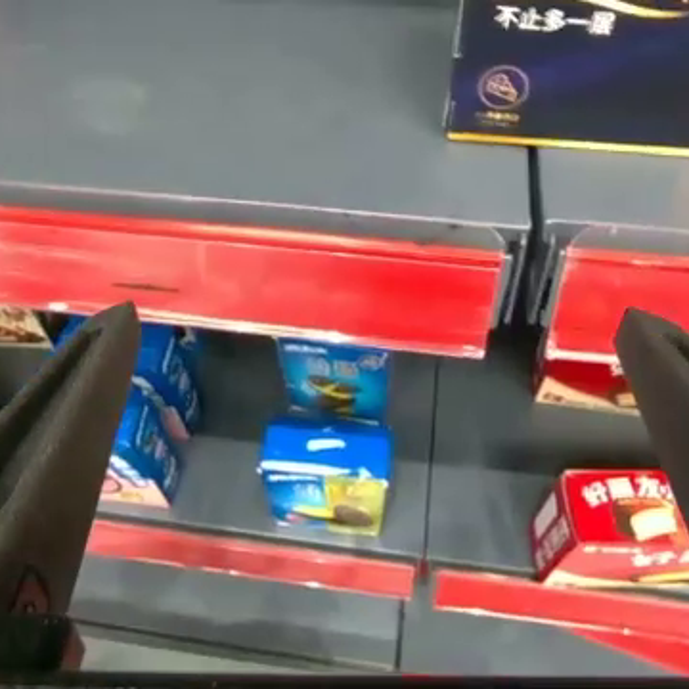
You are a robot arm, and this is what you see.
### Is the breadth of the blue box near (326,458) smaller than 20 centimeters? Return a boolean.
true

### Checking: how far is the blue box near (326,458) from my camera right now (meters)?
That's 0.476 meters.

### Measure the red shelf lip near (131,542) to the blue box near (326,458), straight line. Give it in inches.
Roughly 9.6 inches.

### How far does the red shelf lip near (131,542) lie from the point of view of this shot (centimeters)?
I'd estimate 59.4 centimeters.

